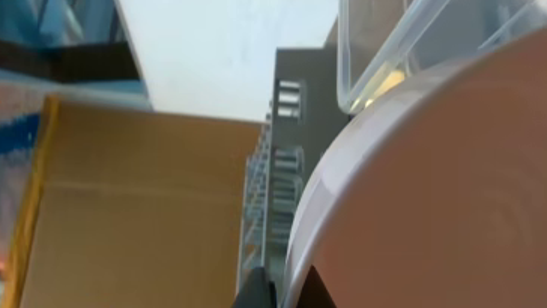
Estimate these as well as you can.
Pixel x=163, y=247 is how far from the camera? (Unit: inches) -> ~47.1 in
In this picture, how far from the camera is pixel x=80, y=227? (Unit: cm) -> ~120.0 cm
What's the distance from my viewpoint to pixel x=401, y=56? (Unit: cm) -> ~16.6 cm
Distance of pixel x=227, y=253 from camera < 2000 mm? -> yes
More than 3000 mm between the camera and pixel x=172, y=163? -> no
